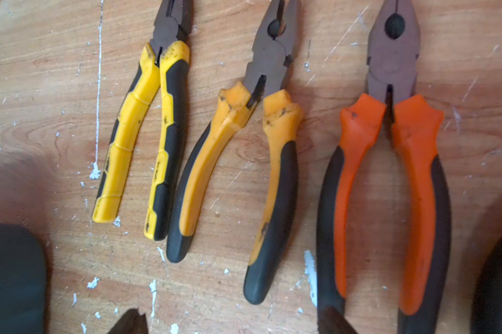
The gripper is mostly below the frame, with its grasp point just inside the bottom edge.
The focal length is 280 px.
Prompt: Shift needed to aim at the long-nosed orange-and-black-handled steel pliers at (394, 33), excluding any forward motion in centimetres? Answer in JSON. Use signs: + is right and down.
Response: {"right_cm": 8.3, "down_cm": -7.8}

